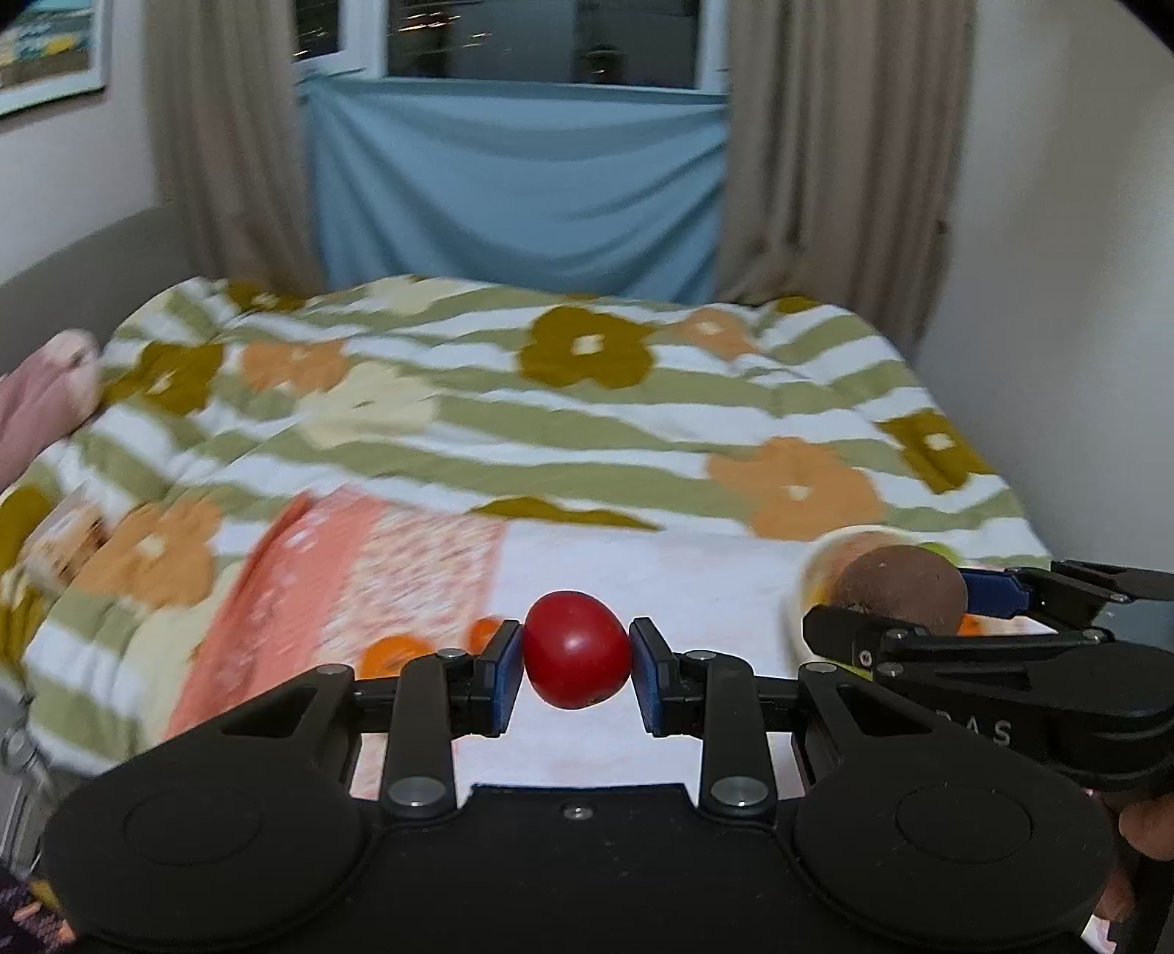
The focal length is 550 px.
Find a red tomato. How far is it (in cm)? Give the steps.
Pixel: (577, 650)
Opposite edges: (556, 592), (593, 703)
Span in pixels = √((593 - 556)² + (703 - 592)²) = 117 px
Real span ≈ 3.2 cm
Distance from the camera = focal length × real span / span in pixels = 550 × 3.2 / 117 = 15.0 cm
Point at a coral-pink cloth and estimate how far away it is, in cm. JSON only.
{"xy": [344, 571], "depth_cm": 38.8}
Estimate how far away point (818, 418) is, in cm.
86.9
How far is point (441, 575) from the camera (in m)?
0.392
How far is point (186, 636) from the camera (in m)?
0.532
